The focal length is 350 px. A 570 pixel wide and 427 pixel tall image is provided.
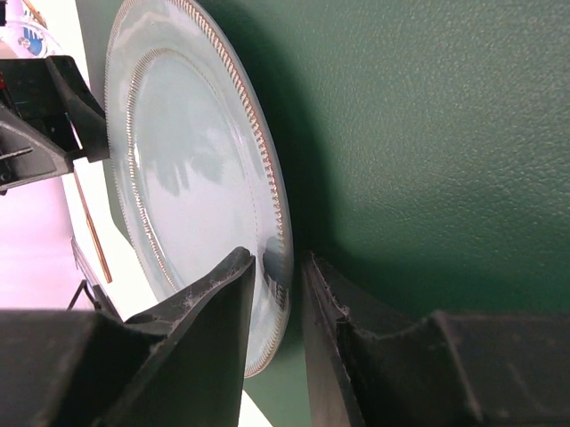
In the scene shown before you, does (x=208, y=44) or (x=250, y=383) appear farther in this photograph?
(x=250, y=383)

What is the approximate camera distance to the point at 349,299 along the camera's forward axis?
0.087 m

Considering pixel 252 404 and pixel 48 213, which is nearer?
pixel 252 404

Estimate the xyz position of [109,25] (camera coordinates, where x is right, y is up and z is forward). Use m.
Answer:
(-0.138, 0.147, 0.274)

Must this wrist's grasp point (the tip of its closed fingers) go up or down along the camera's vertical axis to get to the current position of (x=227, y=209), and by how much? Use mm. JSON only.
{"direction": "up", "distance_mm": 19}

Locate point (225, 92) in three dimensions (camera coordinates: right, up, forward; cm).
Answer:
(-2.3, 4.7, 13.9)

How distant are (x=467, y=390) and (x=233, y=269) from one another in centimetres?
8.7

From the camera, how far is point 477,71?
85 millimetres

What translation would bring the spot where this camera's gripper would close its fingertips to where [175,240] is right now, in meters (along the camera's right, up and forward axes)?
(-0.075, -0.003, 0.101)

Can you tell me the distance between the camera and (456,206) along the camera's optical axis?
0.316ft

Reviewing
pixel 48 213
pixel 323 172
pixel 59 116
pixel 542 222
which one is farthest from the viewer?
pixel 48 213

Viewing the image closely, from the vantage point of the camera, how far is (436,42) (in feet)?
0.295

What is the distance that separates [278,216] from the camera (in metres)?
0.125

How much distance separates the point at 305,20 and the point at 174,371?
116 mm

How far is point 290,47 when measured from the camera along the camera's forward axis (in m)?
0.129

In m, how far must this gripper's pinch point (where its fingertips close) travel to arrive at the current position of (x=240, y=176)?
0.040

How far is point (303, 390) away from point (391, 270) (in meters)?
0.101

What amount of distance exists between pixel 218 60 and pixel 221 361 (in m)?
0.107

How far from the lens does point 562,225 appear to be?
0.258 feet

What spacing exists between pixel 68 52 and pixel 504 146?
466 millimetres

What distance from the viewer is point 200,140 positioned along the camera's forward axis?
7.18 inches

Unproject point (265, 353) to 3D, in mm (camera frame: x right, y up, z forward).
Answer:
(-8, -66, 161)

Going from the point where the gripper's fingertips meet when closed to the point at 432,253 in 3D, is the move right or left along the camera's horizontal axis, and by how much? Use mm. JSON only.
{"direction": "right", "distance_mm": 48}

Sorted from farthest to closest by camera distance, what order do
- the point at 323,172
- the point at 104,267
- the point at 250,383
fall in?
the point at 104,267 > the point at 250,383 > the point at 323,172

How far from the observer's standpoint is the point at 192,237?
0.735ft

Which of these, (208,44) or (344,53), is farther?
(208,44)

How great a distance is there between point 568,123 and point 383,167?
0.048m
